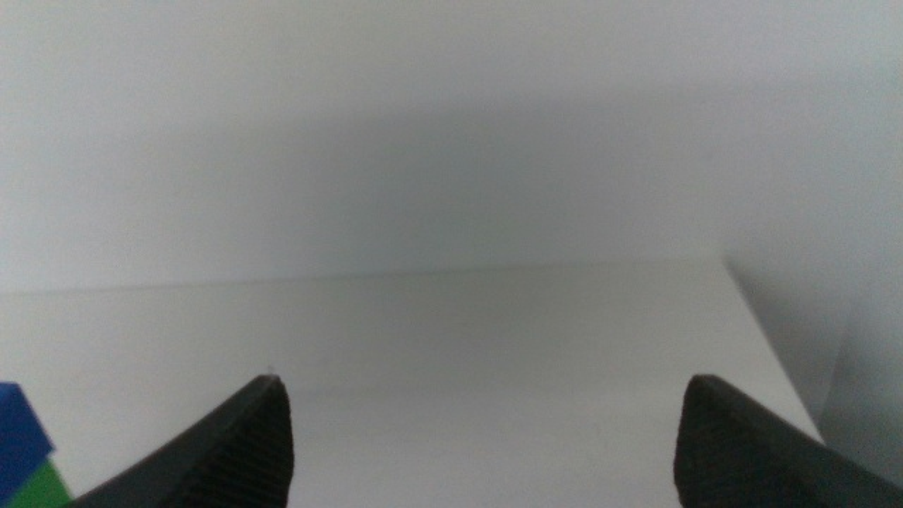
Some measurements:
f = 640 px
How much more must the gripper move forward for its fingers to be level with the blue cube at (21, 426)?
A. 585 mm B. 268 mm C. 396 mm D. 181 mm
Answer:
D
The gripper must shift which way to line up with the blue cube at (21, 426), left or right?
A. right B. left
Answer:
B
